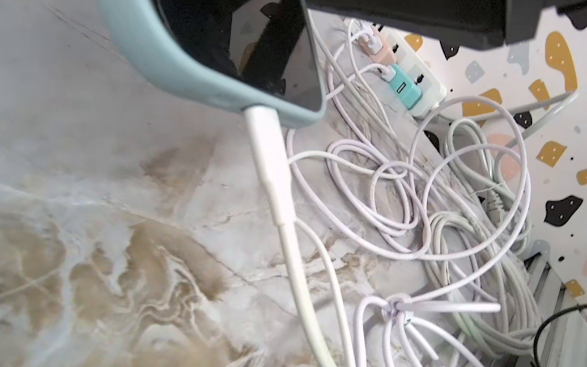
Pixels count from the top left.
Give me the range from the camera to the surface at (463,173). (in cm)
43.4 cm
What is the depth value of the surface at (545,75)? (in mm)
412 mm
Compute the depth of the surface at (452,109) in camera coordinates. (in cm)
48.1 cm
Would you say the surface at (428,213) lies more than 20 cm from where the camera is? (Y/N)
Y
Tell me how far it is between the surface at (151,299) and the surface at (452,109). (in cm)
43.8 cm
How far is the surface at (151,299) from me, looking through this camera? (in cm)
15.0 cm
